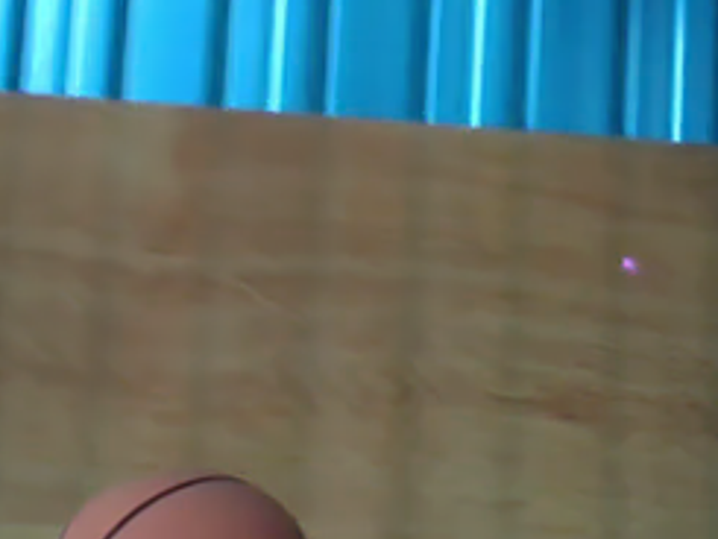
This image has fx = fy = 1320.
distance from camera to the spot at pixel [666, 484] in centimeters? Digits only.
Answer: 52.8
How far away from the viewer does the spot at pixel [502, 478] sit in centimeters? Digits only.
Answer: 51.9
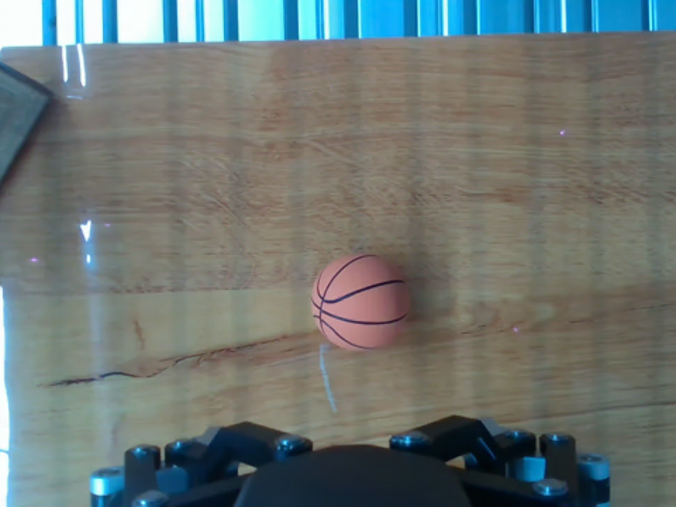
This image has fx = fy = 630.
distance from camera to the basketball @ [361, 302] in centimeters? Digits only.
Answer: 36.6
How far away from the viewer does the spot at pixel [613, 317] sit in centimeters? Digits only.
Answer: 42.0
